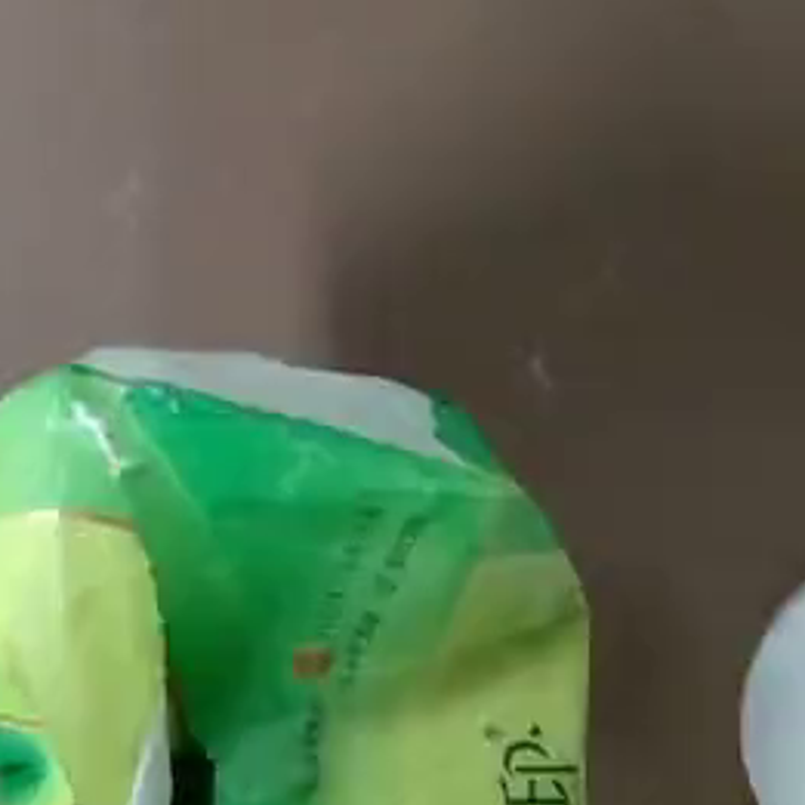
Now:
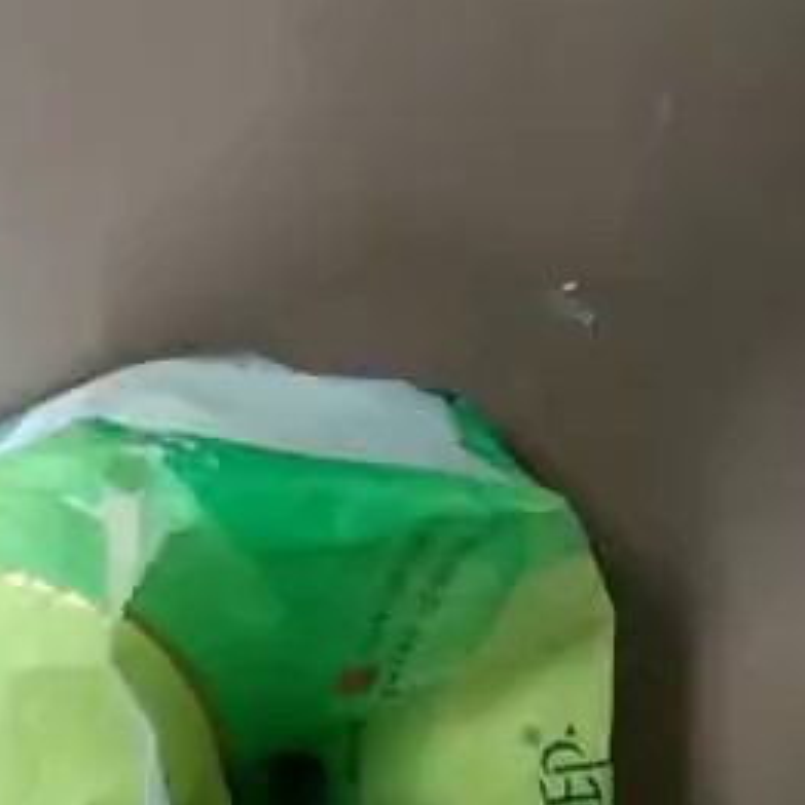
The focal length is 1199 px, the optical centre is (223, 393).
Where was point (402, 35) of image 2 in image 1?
[447, 173]
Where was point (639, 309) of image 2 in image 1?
[579, 377]
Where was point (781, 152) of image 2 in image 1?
[685, 287]
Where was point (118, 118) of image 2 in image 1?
[251, 199]
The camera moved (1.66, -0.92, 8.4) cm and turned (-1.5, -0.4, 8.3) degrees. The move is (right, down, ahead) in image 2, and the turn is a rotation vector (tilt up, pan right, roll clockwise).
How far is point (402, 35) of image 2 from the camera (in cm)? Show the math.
In image 1: (447, 173)
Lens distortion: small
With the camera's turn undone = (447, 173) rotated by (1.5, 0.4, -8.3) degrees = (420, 109)
Shift in y = 109 - 35 = 74 px
Pixels from centre = 109 - 393 = -284 px
Depth = (focal length * move down - pixels from centre * move ahead) / shift = (1199 * (-0.92) - (-284) * 8.4) / 74 = (-1103.08 - (-2385.6)) / 74 = 1282.52 / 74 = 17.3 cm
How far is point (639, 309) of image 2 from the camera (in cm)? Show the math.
In image 1: (579, 377)
Lens distortion: small
With the camera's turn undone = (579, 377) rotated by (1.5, 0.4, -8.3) degrees = (580, 294)
Shift in x = 580 - 639 = -59 px
Pixels from centre = 580 - 223 = 357 px
Depth = (focal length * move right - pixels from centre * move ahead) / shift = (1199 * 1.66 - 357 * 8.4) / (-59) = (1990.34 - 2998.8) / (-59) = -1008.46 / (-59) = 17.1 cm
